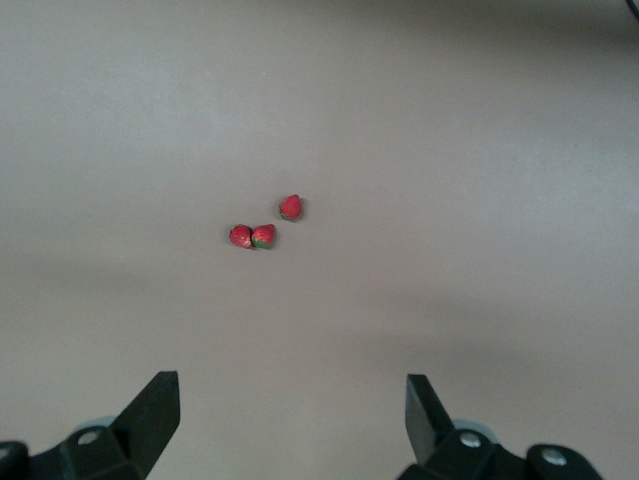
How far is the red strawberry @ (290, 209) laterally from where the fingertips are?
Best guess: 3.1cm to the left.
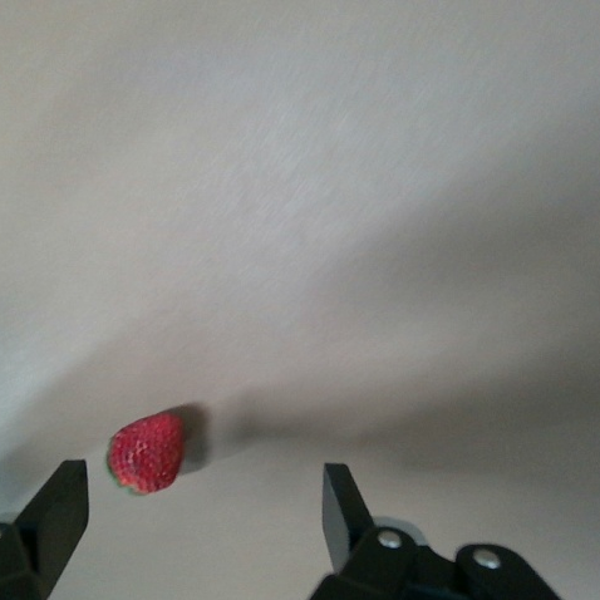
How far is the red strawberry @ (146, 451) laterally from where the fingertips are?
Best guess: 2.5cm to the left.
